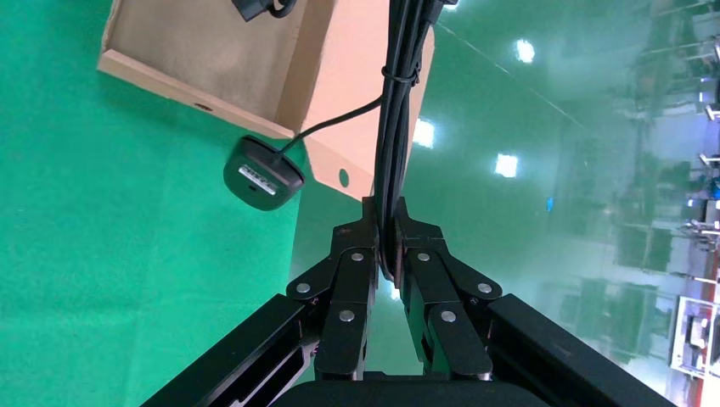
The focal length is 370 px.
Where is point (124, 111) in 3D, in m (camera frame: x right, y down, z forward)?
(-0.215, -0.087, 0.332)

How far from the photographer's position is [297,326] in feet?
0.31

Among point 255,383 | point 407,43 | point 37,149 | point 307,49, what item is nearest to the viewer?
point 255,383

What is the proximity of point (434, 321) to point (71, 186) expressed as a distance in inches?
13.80

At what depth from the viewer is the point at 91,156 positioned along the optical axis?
1.049 ft

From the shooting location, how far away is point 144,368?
1.173 feet

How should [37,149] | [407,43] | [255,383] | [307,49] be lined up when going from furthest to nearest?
[307,49]
[37,149]
[407,43]
[255,383]

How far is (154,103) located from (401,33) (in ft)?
1.04

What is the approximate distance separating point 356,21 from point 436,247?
393 mm

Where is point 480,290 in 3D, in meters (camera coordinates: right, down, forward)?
(0.032, 0.023, 0.102)

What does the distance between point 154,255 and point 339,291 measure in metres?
0.32

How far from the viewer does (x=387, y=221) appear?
14.4cm

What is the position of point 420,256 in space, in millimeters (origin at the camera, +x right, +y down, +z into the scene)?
(18, 15, 116)

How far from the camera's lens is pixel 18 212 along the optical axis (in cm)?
29.3

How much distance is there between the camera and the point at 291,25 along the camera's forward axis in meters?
0.42

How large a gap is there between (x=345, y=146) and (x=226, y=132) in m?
0.14

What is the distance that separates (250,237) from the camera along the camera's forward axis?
0.42 meters

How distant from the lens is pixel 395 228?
142mm

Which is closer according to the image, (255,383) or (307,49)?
(255,383)

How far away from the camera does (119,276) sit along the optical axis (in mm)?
340

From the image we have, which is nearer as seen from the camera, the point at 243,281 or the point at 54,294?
the point at 54,294

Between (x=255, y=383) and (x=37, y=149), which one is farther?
(x=37, y=149)

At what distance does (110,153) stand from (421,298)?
0.34 metres
